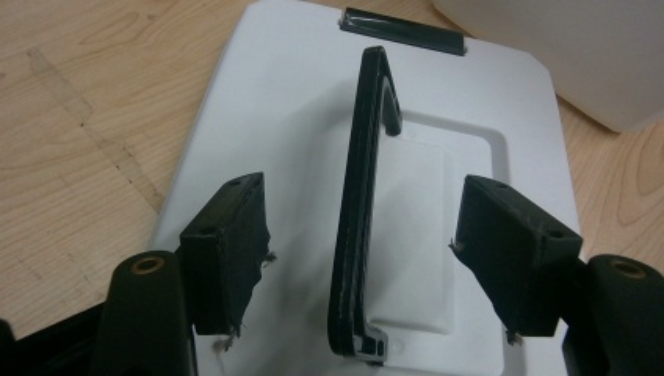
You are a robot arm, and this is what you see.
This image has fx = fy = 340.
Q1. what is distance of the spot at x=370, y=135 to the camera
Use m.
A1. 0.109 metres.

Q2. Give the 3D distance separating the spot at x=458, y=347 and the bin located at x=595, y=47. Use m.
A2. Approximately 0.173 metres.

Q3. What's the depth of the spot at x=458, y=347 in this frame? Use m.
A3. Roughly 0.130 metres from the viewpoint.

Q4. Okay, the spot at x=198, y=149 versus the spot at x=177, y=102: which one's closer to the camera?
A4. The spot at x=198, y=149 is nearer the lens.

